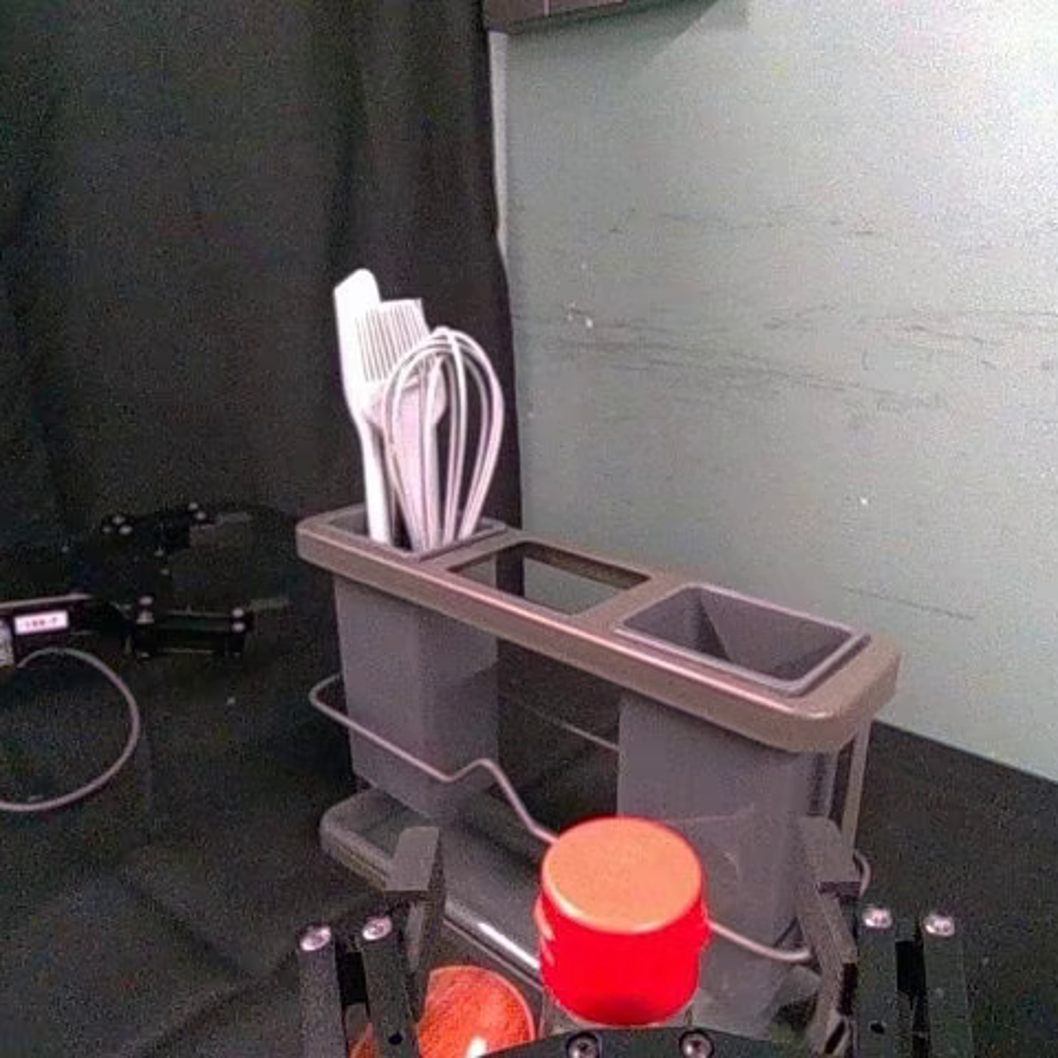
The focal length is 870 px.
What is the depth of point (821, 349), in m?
0.773
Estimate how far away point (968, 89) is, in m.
0.647
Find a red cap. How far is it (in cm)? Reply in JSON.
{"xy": [620, 909], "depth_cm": 14.3}
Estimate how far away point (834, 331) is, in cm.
76.0
